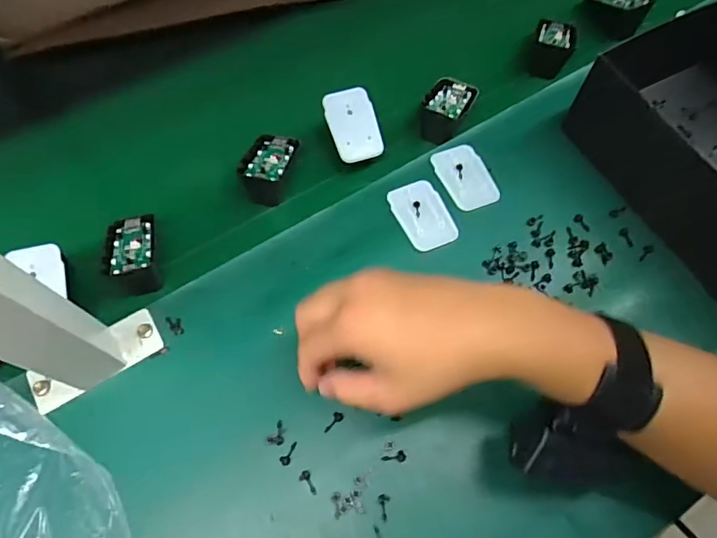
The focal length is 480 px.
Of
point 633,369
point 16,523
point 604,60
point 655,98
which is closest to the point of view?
point 633,369

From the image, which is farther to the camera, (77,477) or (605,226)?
(605,226)

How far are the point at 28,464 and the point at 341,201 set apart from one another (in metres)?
0.32

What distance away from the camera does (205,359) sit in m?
0.38

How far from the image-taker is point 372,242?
42.2cm

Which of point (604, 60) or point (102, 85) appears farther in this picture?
point (102, 85)

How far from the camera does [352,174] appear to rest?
46.4cm

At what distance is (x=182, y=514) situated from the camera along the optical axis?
1.094ft

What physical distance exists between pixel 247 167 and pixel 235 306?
5.03 inches

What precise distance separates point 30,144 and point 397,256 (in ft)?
1.30

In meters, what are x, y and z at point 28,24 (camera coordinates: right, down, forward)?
(-0.371, -0.275, 0.544)

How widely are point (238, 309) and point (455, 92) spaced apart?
1.004 ft

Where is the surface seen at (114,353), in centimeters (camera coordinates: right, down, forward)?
(-19.0, 6.6, 37.8)

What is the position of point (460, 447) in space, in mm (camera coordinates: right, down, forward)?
(75, 131, 356)

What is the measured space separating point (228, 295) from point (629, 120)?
37.1 centimetres

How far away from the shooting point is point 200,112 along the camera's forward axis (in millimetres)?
529

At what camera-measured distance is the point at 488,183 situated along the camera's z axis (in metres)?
0.45

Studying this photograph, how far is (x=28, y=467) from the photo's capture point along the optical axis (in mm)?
348

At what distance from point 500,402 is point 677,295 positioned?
0.21 m

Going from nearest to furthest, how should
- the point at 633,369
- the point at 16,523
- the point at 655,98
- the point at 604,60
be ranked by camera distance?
the point at 633,369 < the point at 16,523 < the point at 604,60 < the point at 655,98

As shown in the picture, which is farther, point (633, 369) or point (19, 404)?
point (19, 404)

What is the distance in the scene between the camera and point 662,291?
43.5 cm

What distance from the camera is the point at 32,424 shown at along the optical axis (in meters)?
0.33
